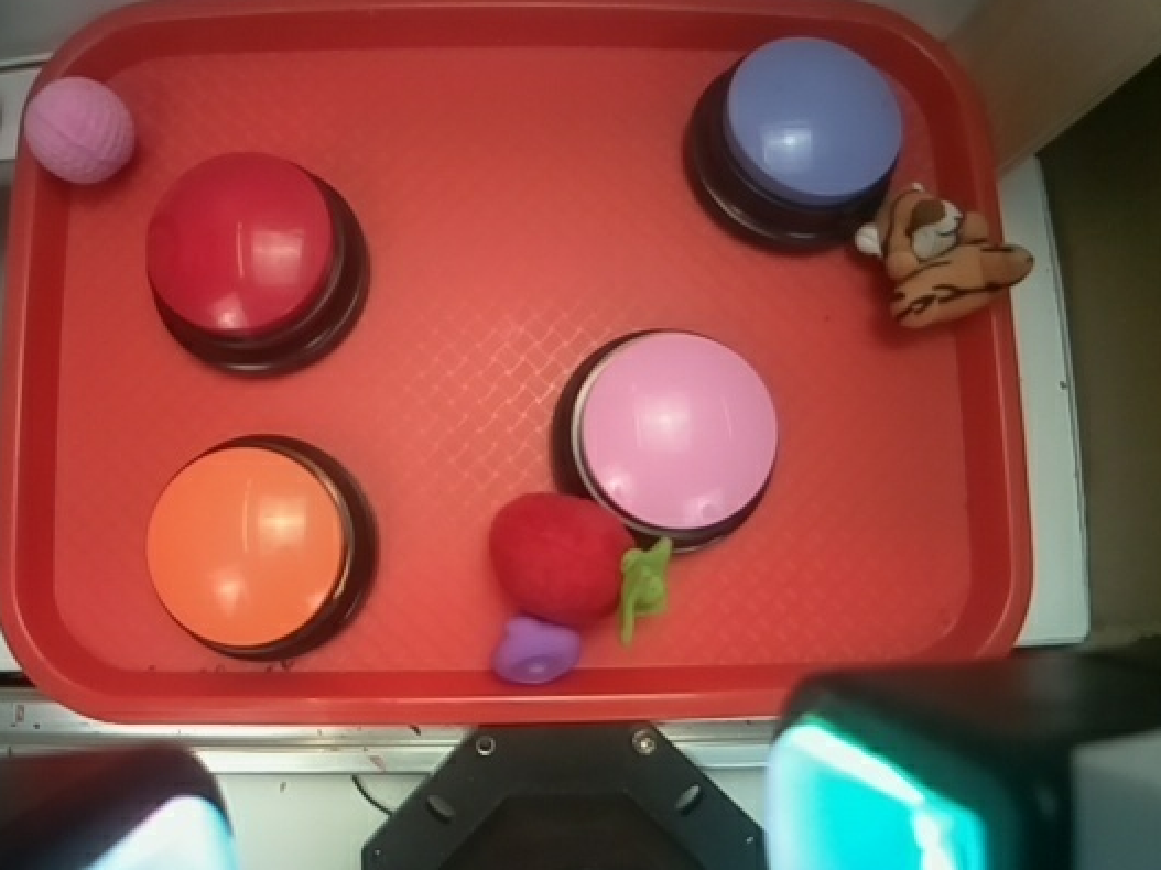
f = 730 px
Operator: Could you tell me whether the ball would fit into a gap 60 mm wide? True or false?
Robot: True.
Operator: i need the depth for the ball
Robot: 262 mm.
